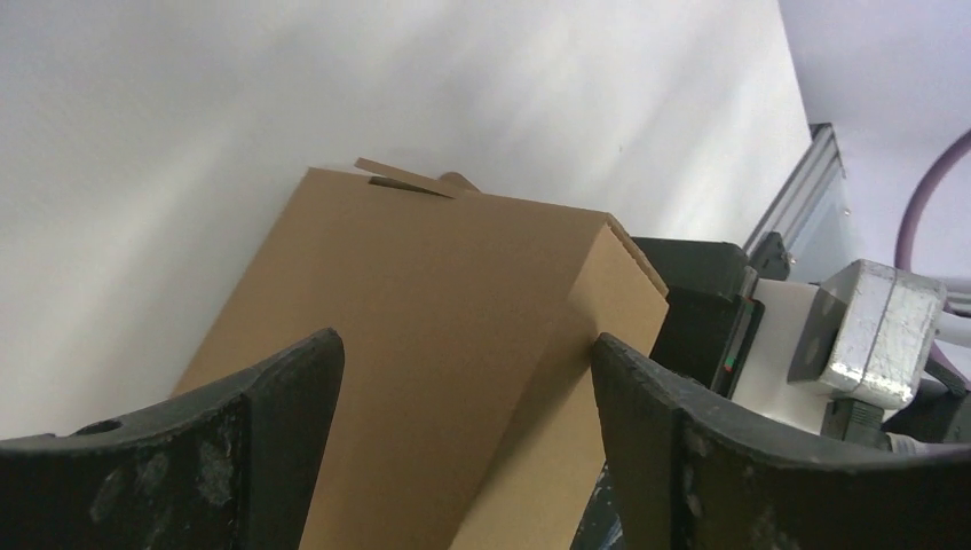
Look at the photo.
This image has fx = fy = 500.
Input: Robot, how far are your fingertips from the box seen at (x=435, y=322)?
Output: 1.3 centimetres.
